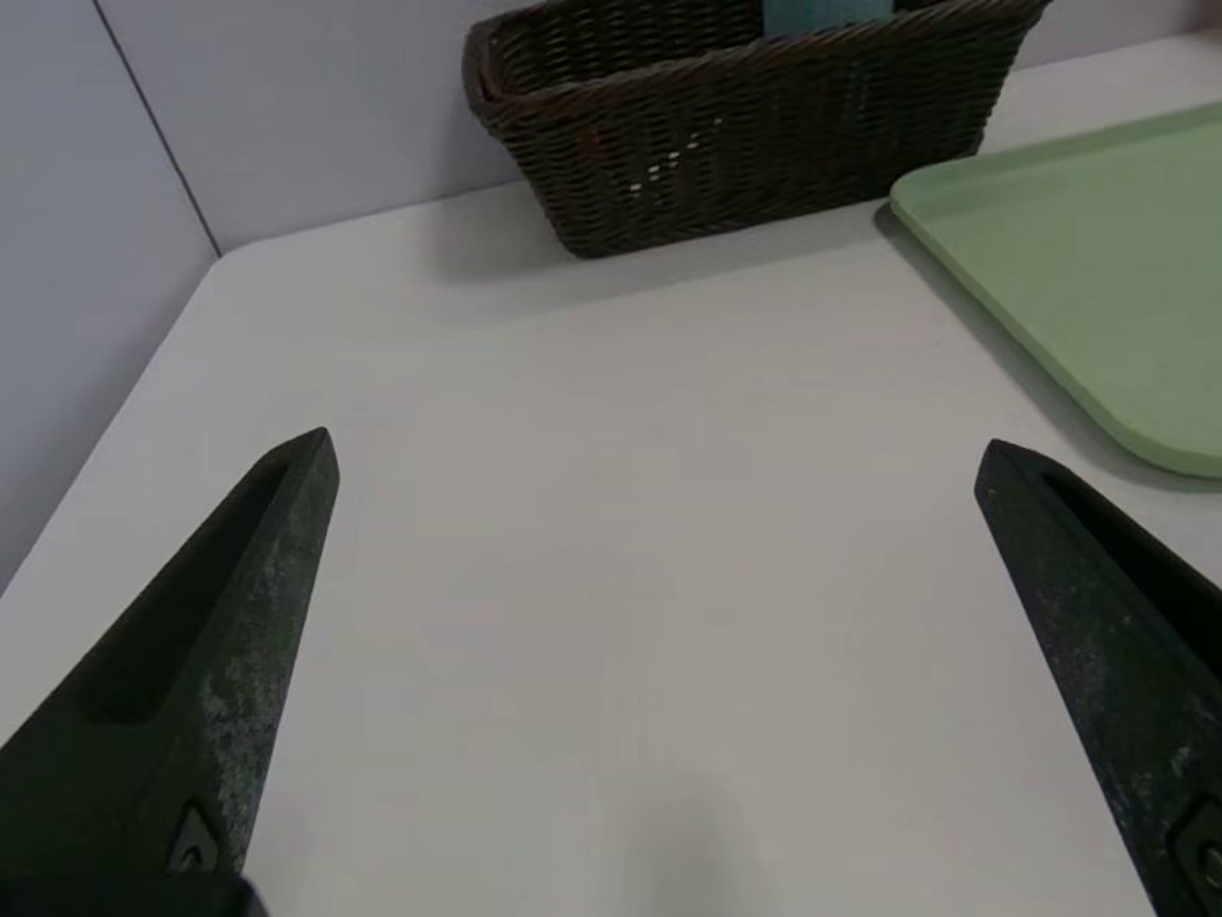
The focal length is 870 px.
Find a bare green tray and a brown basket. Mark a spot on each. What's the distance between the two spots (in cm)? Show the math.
Bare green tray: pixel (1199, 250), depth ≈ 36.3 cm
Brown basket: pixel (688, 129), depth ≈ 42.5 cm
Offset across the image ≈ 22.4 cm
Depth offset = 42.5 − 36.3 = 6.2 cm
Distance = √(offset across the image² + depth offset²) = √(22.4² + 6.2²) = 23.2 cm
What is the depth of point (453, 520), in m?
0.329
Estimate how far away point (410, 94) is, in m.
0.578
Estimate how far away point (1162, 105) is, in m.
0.492
